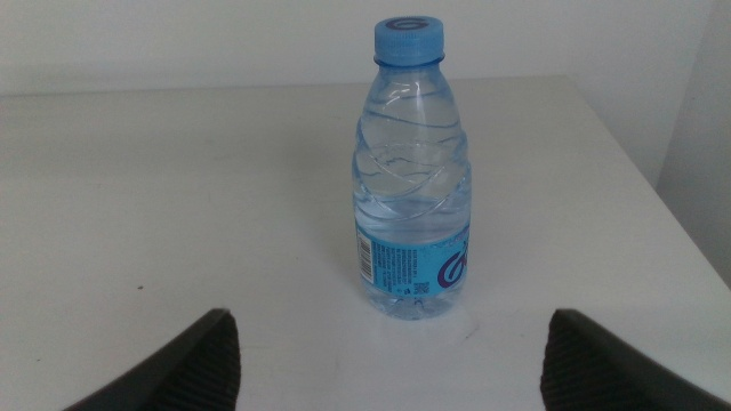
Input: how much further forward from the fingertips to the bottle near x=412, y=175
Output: 13.9 cm.
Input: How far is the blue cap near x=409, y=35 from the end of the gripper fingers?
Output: 14.6 cm.
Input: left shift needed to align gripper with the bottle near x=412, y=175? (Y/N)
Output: N.
